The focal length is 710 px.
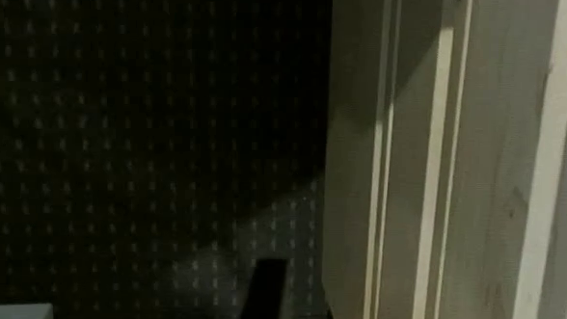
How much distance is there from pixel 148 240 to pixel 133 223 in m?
0.030

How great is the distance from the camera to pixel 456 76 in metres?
0.360

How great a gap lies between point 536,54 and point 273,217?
70.2 centimetres

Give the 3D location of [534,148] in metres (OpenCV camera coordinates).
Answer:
(0.097, -0.004, 0.265)

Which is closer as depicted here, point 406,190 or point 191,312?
point 406,190

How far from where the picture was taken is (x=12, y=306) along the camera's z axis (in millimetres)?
773

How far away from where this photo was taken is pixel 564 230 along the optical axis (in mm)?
243

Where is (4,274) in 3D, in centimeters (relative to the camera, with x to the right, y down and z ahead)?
(-35.5, 14.9, 94.3)

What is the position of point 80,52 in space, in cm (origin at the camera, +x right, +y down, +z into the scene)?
(-23.6, -12.4, 87.6)

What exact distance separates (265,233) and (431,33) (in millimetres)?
588

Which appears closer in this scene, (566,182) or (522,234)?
(566,182)

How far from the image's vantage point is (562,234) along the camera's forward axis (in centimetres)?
24.5

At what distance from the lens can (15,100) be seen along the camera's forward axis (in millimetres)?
885

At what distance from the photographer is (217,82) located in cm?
89.5

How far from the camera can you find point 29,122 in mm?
893

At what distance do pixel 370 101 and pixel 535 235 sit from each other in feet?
1.081

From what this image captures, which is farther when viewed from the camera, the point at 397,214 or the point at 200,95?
the point at 200,95

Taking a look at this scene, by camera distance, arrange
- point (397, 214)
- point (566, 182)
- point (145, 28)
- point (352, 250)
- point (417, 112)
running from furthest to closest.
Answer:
point (145, 28)
point (352, 250)
point (397, 214)
point (417, 112)
point (566, 182)

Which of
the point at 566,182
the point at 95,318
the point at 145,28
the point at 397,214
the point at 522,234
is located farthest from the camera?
the point at 95,318

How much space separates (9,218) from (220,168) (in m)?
0.268

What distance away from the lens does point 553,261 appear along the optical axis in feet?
0.823

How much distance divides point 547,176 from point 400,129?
0.738 feet

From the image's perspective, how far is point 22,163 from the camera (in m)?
0.906
